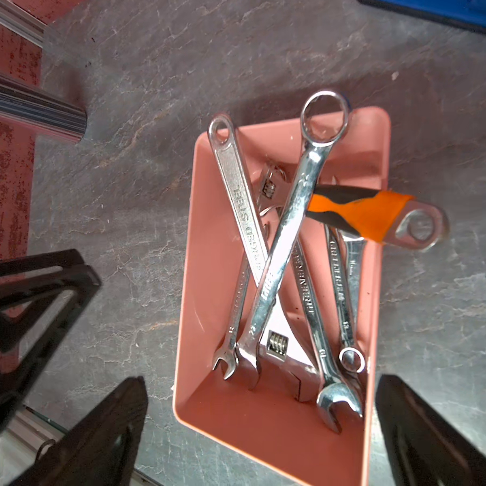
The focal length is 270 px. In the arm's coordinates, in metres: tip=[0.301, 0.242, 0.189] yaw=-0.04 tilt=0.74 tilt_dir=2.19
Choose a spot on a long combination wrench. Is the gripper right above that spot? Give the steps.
Long combination wrench: at (283, 235)
Going straight down, the gripper lands at: (350, 319)
Gap right in the image ≈ -0.040 m
Gap up in the image ≈ 0.064 m
Image right, in the arm's axes = (cos(yaw), sin(yaw)) = (cos(-0.04), sin(-0.04)) = (0.999, -0.040)
Image up, in the arm's axes = (-sin(yaw), cos(yaw)) = (0.040, 0.999)
Move = gap right × image right + gap up × image up = -0.040 × (0.999, -0.040) + 0.064 × (0.040, 0.999) = (-0.037, 0.066) m
Target = tip + move = (0.301, 0.242) + (-0.037, 0.066) = (0.264, 0.308) m
Length of the move = √((-0.037)² + 0.066²) = 0.076 m
Lined up (within 0.02 m)? 0.076 ≥ 0.02, so no
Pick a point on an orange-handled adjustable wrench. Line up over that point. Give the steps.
Orange-handled adjustable wrench: at (361, 210)
Going straight down, the gripper lands at: (350, 319)
Gap right in the image ≈ 0.024 m
Gap up in the image ≈ 0.073 m
Image right, in the arm's axes = (cos(yaw), sin(yaw)) = (cos(-0.04), sin(-0.04)) = (0.999, -0.040)
Image up, in the arm's axes = (-sin(yaw), cos(yaw)) = (0.040, 0.999)
Move = gap right × image right + gap up × image up = 0.024 × (0.999, -0.040) + 0.073 × (0.040, 0.999) = (0.027, 0.072) m
Target = tip + move = (0.301, 0.242) + (0.027, 0.072) = (0.328, 0.314) m
Length of the move = √(0.027² + 0.072²) = 0.077 m
Lined up already (within 0.02 m)? 0.077 ≥ 0.02, so no
